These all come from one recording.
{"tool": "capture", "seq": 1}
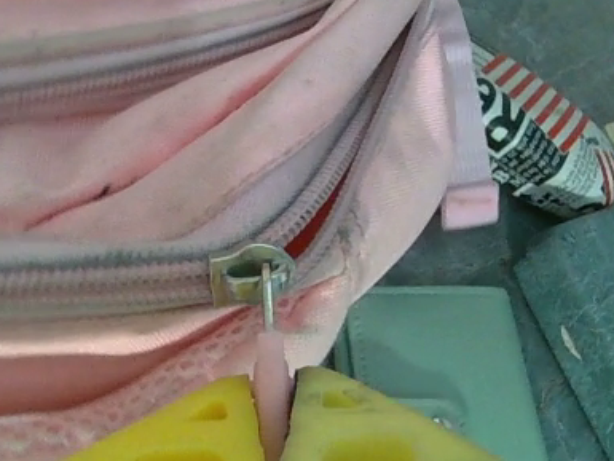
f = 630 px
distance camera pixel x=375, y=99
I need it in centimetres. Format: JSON {"estimate_cm": 15.1}
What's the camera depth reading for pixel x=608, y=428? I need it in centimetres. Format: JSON {"estimate_cm": 25.6}
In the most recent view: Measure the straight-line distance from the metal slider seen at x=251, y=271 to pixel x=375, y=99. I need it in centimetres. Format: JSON {"estimate_cm": 5.5}
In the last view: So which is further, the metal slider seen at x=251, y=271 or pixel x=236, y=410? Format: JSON {"estimate": "metal slider seen at x=251, y=271"}
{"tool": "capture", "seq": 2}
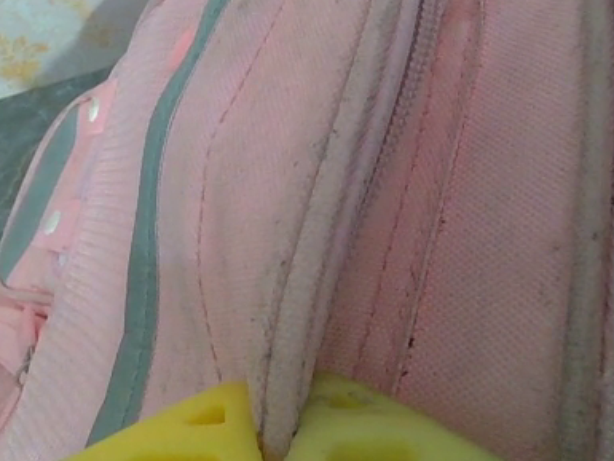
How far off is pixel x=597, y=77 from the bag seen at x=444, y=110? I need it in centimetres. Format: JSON {"estimate_cm": 2.4}
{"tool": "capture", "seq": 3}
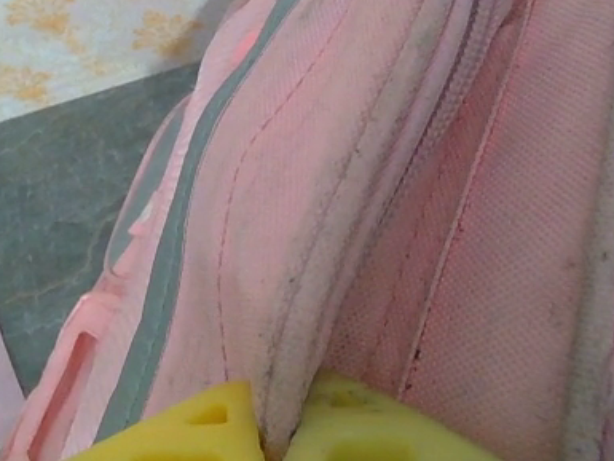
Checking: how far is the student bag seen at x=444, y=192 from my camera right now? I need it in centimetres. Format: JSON {"estimate_cm": 10.0}
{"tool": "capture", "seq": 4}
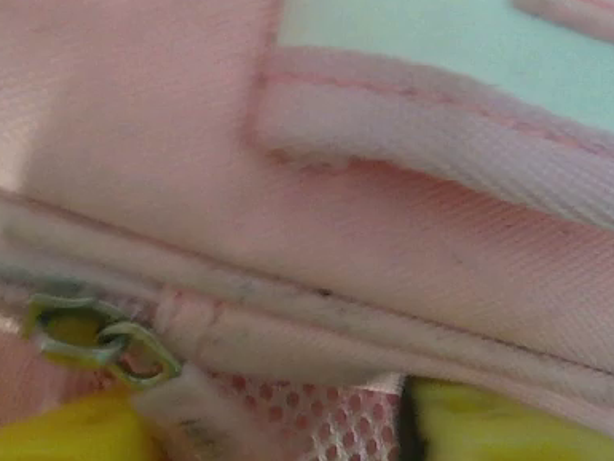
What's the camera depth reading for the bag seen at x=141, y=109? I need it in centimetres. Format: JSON {"estimate_cm": 6.9}
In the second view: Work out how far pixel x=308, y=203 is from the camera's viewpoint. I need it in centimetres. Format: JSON {"estimate_cm": 8.8}
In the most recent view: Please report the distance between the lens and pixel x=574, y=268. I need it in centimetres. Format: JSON {"estimate_cm": 7.9}
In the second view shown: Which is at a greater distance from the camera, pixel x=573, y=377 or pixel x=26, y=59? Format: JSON {"estimate": "pixel x=26, y=59"}
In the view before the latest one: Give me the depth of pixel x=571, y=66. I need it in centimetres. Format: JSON {"estimate_cm": 9.8}
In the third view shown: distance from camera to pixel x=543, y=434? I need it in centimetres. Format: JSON {"estimate_cm": 8.3}
